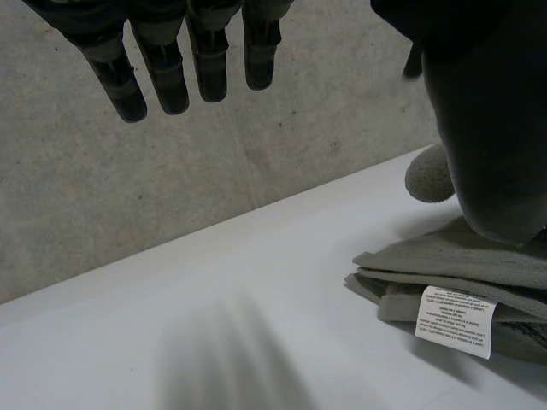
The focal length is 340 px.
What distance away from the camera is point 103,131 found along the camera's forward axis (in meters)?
0.594

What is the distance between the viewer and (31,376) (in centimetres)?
31.7

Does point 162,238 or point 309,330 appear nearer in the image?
point 309,330

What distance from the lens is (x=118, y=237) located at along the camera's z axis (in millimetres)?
631

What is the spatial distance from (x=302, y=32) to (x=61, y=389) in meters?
0.697

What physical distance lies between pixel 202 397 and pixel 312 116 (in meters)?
0.607

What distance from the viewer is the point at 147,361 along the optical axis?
11.26 inches

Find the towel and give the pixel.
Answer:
[461,266]

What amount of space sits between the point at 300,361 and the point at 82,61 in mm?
594

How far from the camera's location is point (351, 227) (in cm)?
44.8

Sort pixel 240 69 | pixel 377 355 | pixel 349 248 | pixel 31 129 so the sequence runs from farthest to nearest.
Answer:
pixel 240 69 > pixel 31 129 > pixel 349 248 > pixel 377 355

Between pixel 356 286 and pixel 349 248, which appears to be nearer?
pixel 356 286

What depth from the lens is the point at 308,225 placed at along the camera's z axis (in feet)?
1.661

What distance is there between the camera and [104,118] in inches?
23.23

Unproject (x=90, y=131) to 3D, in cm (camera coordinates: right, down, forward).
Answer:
(-32.4, -13.4, 58.7)

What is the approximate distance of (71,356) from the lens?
1.082 feet

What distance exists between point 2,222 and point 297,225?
49.9 cm

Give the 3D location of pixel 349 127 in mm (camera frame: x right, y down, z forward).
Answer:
(171, -182, 759)
